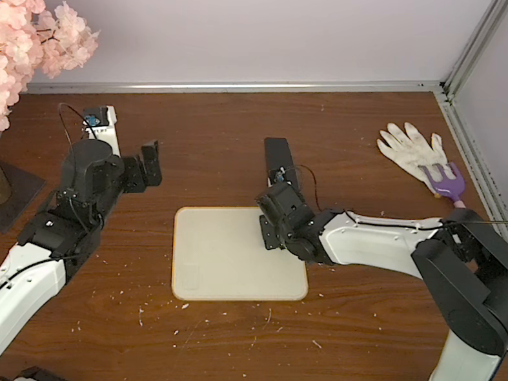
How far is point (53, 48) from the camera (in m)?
0.795
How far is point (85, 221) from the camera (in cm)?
60.4
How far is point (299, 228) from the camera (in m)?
0.748
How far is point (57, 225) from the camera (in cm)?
58.4
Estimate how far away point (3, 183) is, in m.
0.996
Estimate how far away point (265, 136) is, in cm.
112.2
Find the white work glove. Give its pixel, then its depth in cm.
(404, 148), 110.3 cm
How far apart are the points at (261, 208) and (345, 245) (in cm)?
17.5
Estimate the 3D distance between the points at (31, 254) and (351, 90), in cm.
95.1
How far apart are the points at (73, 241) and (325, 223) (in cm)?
36.0
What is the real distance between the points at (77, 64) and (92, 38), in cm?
9.3
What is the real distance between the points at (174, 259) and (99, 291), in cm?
15.6
